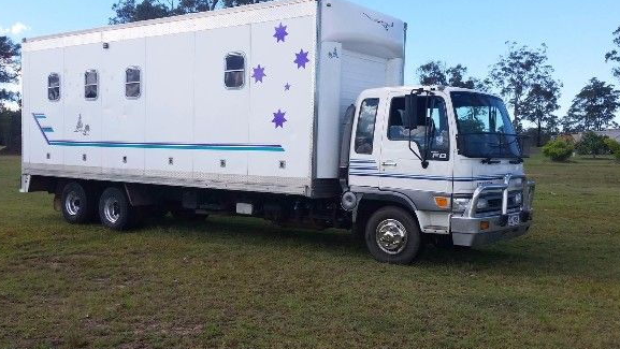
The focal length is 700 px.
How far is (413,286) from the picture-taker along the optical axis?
806cm

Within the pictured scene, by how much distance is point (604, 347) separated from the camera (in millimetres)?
5899

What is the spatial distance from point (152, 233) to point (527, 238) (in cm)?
641

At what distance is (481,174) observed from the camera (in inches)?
343

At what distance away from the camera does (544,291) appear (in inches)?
311

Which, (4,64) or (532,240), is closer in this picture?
(532,240)

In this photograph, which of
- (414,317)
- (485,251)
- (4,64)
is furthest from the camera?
(4,64)

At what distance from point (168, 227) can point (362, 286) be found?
18.6ft

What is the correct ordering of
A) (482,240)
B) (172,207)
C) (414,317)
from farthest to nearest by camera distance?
(172,207) → (482,240) → (414,317)

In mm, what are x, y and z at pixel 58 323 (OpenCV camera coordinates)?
(-2344, 1392, 6464)

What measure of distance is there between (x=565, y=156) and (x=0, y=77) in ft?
182

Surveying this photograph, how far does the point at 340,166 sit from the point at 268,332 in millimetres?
3876

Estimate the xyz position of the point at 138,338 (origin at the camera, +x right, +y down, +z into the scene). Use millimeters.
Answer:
(-1496, 1431, 6038)

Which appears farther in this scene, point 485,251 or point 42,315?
point 485,251

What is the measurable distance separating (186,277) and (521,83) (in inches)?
2826

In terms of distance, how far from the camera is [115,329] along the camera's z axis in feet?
20.7

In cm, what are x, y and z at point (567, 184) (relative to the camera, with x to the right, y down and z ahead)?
(891, 34, 2416)

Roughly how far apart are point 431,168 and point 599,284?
2415mm

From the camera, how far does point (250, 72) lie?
10101 mm

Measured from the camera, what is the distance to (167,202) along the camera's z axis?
1239cm

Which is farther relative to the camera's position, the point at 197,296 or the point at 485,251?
the point at 485,251

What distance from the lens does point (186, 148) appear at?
36.0ft

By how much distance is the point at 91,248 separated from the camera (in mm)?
10527
